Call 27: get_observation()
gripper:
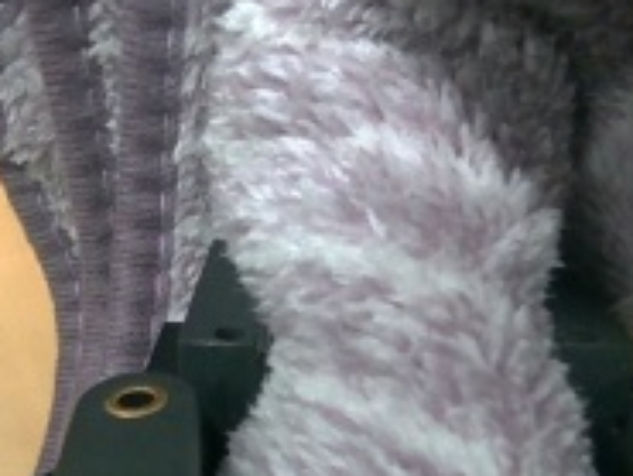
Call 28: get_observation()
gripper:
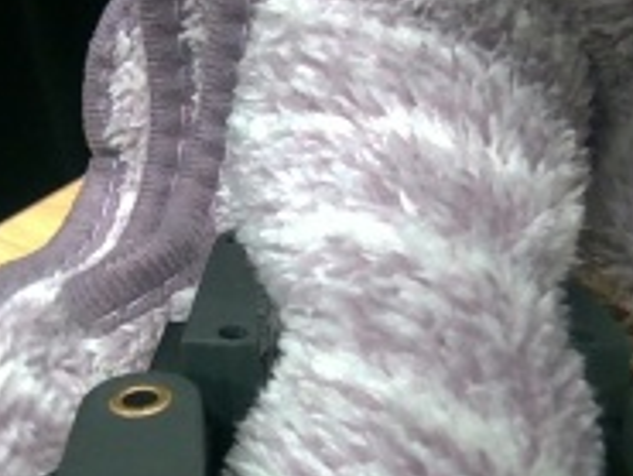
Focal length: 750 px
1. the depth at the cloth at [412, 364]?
69 millimeters
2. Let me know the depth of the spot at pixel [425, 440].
65 millimeters
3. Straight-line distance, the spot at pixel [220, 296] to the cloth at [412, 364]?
26 millimeters
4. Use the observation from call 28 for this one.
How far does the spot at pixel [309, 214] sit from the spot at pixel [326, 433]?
25 millimeters
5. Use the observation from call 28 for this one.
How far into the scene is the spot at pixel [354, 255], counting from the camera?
76 millimeters
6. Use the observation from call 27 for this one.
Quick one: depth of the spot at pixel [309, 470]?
65 millimeters
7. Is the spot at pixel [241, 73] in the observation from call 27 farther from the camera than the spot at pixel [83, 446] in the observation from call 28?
yes
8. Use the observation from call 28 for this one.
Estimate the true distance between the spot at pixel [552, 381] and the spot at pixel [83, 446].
44 millimeters
